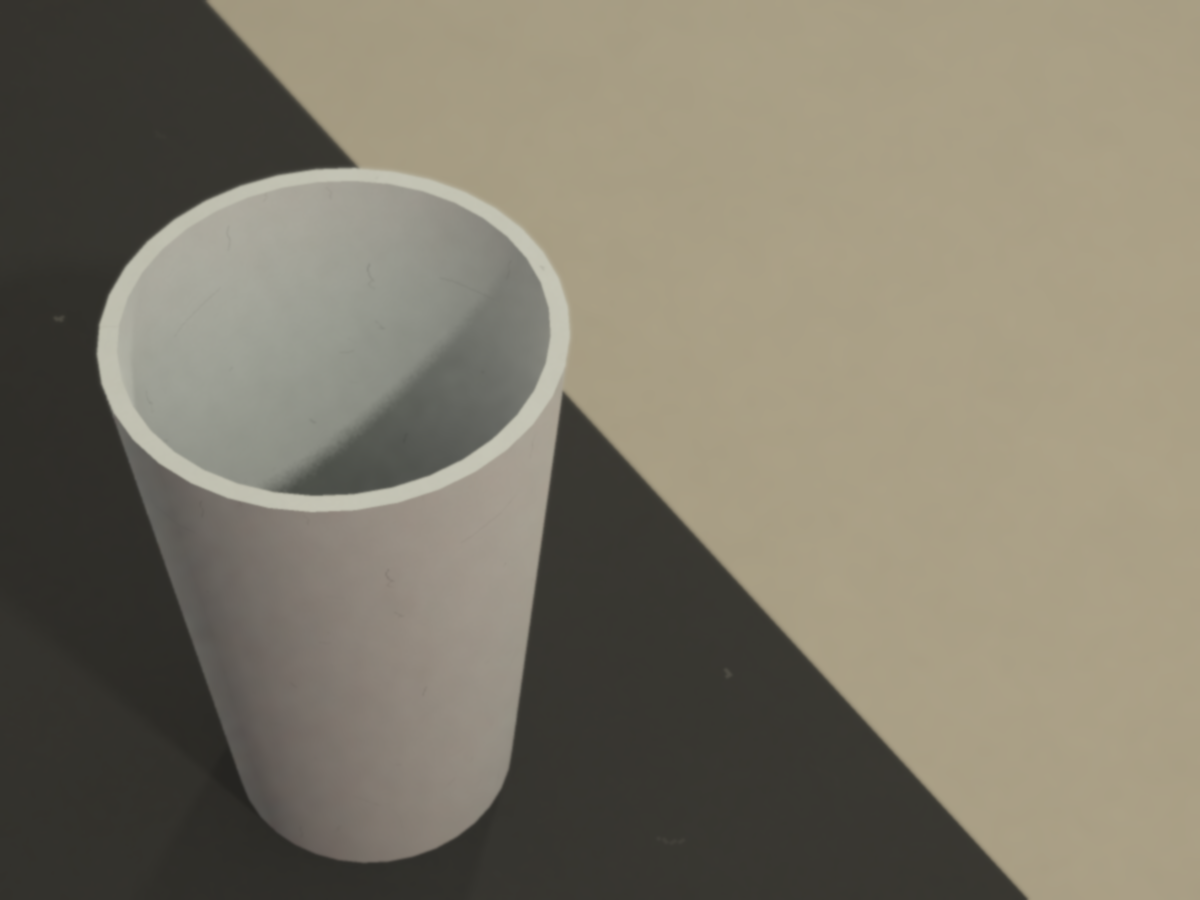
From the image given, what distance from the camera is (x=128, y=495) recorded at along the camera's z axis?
0.54 meters

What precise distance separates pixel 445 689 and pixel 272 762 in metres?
0.04

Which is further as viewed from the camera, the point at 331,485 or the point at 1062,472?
the point at 1062,472

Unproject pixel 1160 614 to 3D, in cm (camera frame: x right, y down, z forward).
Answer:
(28.3, 8.3, 134.8)

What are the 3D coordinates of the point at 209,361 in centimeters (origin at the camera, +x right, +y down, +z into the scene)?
(-6.5, -1.5, 44.6)

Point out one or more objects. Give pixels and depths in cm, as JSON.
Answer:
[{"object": "cup", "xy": [348, 396], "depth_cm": 46.7}]

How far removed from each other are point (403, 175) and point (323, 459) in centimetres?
6.4

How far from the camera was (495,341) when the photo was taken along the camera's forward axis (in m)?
0.44

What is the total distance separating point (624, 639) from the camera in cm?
51.5

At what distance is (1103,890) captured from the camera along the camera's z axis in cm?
124.2

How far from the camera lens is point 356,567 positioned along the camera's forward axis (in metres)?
0.40

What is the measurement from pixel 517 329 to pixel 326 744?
7.7 centimetres

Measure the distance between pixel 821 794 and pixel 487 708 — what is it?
0.07 metres

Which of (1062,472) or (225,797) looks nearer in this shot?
(225,797)

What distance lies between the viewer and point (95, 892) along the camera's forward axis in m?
0.48

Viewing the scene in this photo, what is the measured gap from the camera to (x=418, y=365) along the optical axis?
18.12 inches

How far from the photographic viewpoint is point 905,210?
153.7 centimetres
